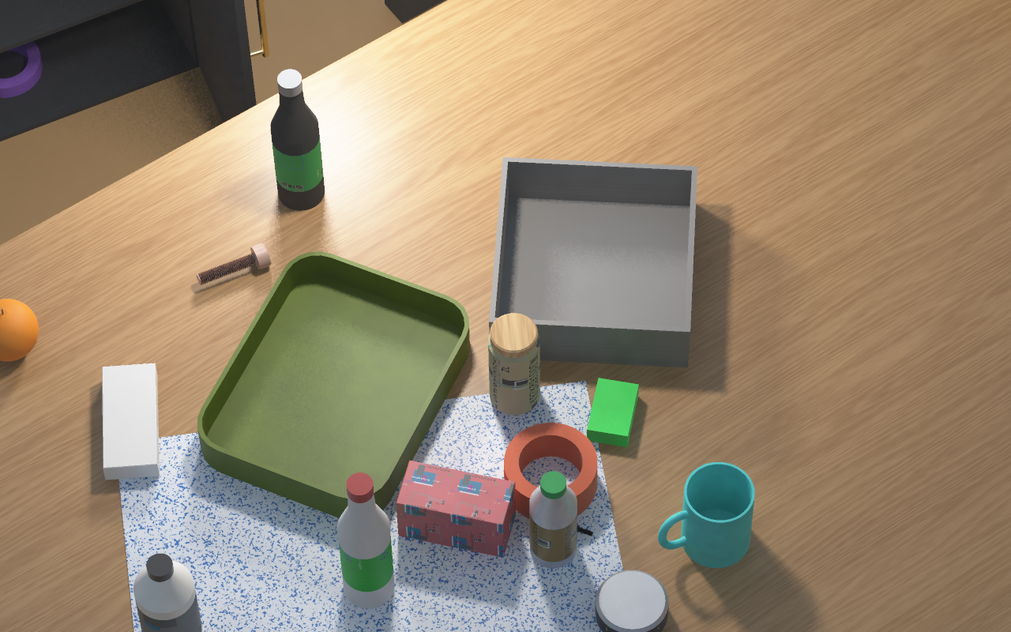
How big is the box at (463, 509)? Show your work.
True size ≈ 13.8 cm
Edges: (398, 496), (513, 520)
Size in pixels = √((513 − 398)² + (520 − 496)²) = 117 px
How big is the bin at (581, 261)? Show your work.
True size ≈ 25.3 cm
Edges: (494, 257), (692, 267)
Size in pixels = √((692 − 494)² + (267 − 257)²) = 198 px
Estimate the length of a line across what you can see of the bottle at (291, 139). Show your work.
True size ≈ 5.9 cm
Edges: (272, 142), (319, 137)
Size in pixels = √((319 − 272)² + (142 − 137)²) = 47 px
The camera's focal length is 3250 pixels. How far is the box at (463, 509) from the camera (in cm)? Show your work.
Depth = focal length × true size ÷ size in pixels = 3250 × 13.8 ÷ 117 = 383.3 cm
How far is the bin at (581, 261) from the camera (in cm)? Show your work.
Depth = focal length × true size ÷ size in pixels = 3250 × 25.3 ÷ 198 = 415.3 cm
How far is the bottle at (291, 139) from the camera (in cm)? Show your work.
Depth = focal length × true size ÷ size in pixels = 3250 × 5.9 ÷ 47 = 408.0 cm
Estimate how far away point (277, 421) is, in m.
3.94
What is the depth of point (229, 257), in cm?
408.6
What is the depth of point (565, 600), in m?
3.80
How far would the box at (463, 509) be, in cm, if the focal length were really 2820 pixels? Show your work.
Depth = focal length × true size ÷ size in pixels = 2820 × 13.8 ÷ 117 = 332.6 cm
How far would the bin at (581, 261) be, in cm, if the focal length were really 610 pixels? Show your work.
Depth = focal length × true size ÷ size in pixels = 610 × 25.3 ÷ 198 = 77.9 cm
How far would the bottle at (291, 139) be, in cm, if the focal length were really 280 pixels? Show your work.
Depth = focal length × true size ÷ size in pixels = 280 × 5.9 ÷ 47 = 35.1 cm
